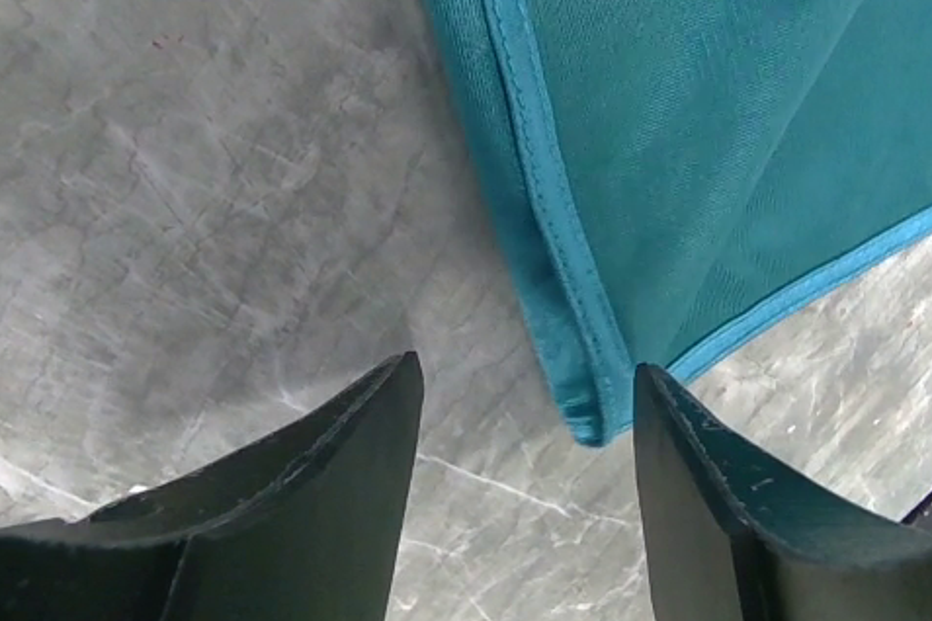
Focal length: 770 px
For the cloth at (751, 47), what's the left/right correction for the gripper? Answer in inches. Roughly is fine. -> right: 2 in
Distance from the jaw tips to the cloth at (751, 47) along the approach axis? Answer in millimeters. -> 57 mm
